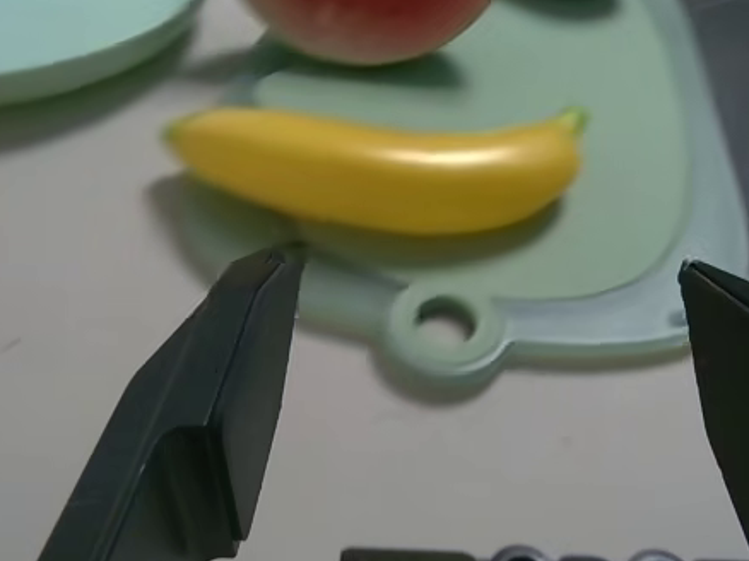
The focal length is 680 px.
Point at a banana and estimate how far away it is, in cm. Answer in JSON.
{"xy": [378, 166], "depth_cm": 21.0}
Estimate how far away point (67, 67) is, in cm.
25.5
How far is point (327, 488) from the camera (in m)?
0.178
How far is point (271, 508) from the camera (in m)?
0.173
